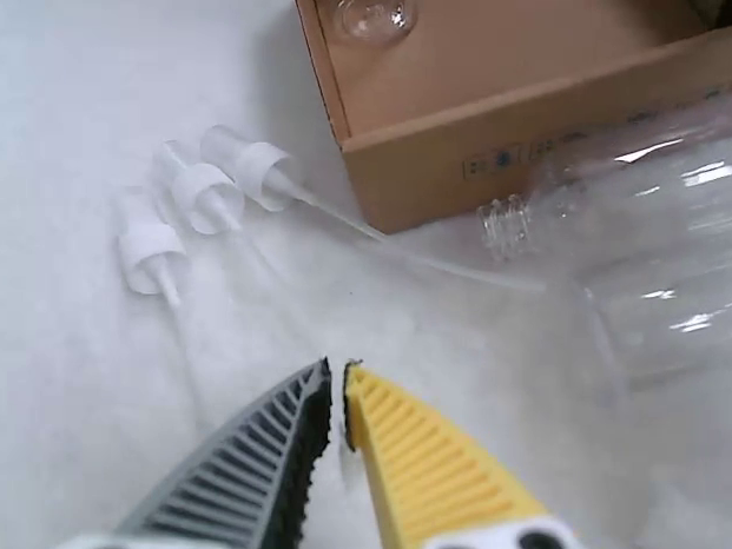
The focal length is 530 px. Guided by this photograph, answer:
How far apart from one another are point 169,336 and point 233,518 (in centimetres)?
16.7

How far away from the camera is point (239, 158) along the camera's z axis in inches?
10.22

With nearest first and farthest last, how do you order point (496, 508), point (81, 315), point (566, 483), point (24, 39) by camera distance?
1. point (496, 508)
2. point (566, 483)
3. point (81, 315)
4. point (24, 39)

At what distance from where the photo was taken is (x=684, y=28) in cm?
25.0

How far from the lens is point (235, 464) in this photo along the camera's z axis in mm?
96

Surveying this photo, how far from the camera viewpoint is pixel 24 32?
370 mm

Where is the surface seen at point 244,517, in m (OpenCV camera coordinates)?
(-0.019, 0.039, 0.085)

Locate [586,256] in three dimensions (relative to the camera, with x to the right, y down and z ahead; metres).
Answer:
(0.083, -0.007, 0.201)

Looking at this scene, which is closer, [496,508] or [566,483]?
[496,508]

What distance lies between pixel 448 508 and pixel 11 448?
221mm

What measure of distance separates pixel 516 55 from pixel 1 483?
30.5 centimetres

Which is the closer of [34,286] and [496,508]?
[496,508]

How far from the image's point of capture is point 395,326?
0.213 metres

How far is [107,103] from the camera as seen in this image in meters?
0.315

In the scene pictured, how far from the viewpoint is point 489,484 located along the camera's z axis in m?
0.091

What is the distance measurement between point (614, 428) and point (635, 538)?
3.3 centimetres

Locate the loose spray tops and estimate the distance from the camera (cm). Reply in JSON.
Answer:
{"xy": [206, 198], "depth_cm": 25.8}

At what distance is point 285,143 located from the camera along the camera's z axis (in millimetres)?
273
